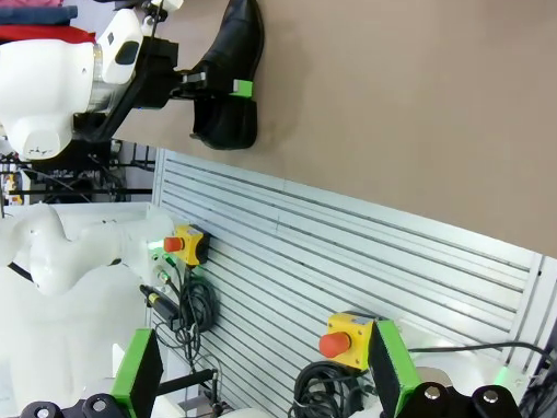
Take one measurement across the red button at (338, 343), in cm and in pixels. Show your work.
True size ≈ 4.8 cm
Edge pixels: (319, 348), (349, 341)
Size in the image = √((349 − 319)² + (348 − 341)²) = 31 px
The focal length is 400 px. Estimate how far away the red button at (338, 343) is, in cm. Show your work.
Depth = focal length × true size / size in the image = 400 × 4.8 / 31 = 61.9 cm
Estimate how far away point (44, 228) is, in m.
0.810
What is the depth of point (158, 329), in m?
1.158
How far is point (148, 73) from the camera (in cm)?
44.7
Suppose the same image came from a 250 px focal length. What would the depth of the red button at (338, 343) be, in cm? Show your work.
Depth = focal length × true size / size in the image = 250 × 4.8 / 31 = 38.7 cm
